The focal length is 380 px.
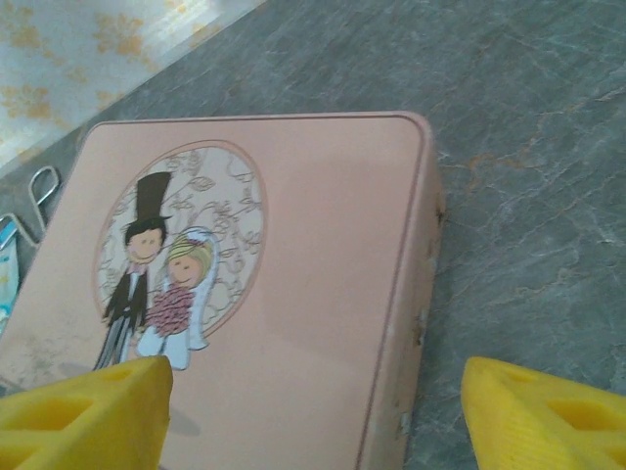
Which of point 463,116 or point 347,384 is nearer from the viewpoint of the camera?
point 347,384

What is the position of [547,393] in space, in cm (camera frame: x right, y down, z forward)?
(4.4, 3.1, 7.2)

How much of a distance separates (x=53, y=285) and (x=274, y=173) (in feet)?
0.524

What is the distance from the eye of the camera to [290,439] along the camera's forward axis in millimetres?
145

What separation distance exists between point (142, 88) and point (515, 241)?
398mm

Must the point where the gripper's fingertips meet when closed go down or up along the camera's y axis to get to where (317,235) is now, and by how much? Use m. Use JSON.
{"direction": "up", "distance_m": 0.034}

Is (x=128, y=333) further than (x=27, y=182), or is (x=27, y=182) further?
(x=27, y=182)

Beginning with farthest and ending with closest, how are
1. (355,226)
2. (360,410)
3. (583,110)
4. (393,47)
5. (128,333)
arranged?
(393,47) > (583,110) > (128,333) > (355,226) > (360,410)

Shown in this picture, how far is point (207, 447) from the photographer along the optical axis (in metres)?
0.158

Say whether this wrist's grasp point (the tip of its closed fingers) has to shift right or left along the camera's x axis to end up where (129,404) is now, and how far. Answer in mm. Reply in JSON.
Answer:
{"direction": "left", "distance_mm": 37}

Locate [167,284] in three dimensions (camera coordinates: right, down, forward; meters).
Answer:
(-0.077, 0.027, 0.196)

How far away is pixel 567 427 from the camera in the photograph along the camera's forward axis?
6.1 centimetres

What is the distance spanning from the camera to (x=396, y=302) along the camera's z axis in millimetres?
146

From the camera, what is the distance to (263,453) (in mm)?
148

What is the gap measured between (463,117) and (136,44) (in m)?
0.357

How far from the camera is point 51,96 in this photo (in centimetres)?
43.6

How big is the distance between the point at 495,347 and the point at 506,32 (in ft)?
0.685

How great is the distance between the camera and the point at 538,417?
6.4cm

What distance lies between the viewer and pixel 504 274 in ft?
0.699

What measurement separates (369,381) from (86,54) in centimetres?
45.1

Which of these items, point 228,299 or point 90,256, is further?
point 90,256

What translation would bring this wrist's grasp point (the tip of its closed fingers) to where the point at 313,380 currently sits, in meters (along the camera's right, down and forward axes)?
(-0.002, 0.023, 0.056)

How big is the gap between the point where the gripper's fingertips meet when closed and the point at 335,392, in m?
0.057

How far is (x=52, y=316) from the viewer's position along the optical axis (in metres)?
0.224

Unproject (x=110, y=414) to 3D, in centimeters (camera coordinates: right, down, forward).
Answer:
(-3.7, 3.2, 6.7)

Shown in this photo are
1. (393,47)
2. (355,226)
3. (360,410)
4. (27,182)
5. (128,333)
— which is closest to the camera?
(360,410)
